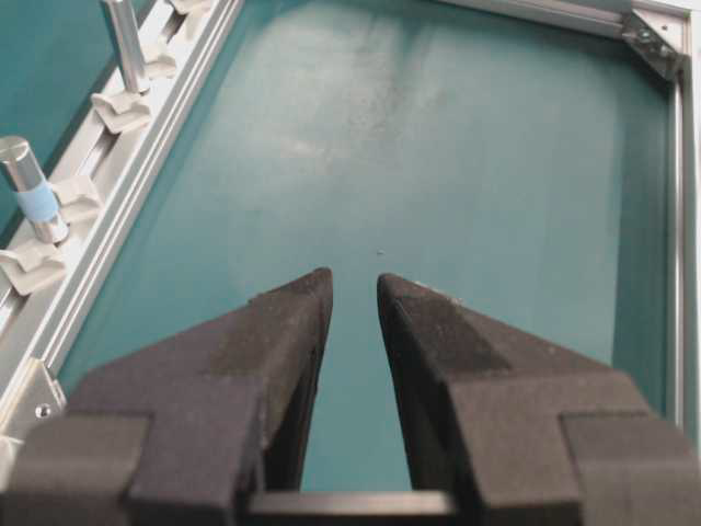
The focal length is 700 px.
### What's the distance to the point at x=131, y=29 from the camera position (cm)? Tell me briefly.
Looking through the camera, the point at x=131, y=29 is about 28.4 cm away.

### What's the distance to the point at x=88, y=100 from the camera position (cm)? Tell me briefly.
Looking through the camera, the point at x=88, y=100 is about 34.4 cm away.

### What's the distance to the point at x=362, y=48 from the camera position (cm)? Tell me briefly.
Looking through the camera, the point at x=362, y=48 is about 37.6 cm away.

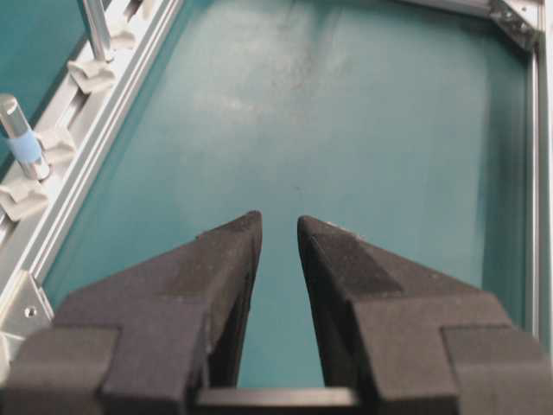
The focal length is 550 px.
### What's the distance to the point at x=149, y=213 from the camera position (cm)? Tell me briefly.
Looking through the camera, the point at x=149, y=213 is about 29.2 cm away.

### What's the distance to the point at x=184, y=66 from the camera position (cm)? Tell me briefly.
Looking through the camera, the point at x=184, y=66 is about 34.8 cm away.

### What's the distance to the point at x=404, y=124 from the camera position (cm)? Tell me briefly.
Looking through the camera, the point at x=404, y=124 is about 33.4 cm away.

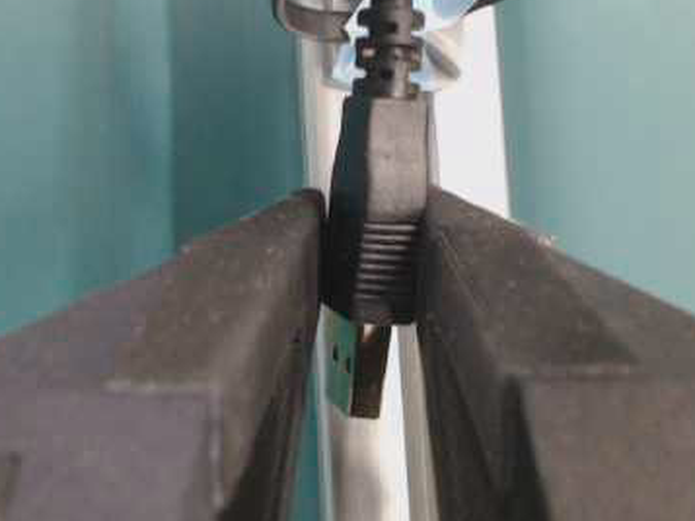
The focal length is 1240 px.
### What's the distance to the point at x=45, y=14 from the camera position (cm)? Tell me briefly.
Looking through the camera, the point at x=45, y=14 is about 20.8 cm away.

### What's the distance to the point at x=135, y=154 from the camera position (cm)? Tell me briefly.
Looking through the camera, the point at x=135, y=154 is about 20.6 cm away.

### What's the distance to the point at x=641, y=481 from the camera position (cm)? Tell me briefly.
Looking through the camera, the point at x=641, y=481 is about 7.2 cm away.

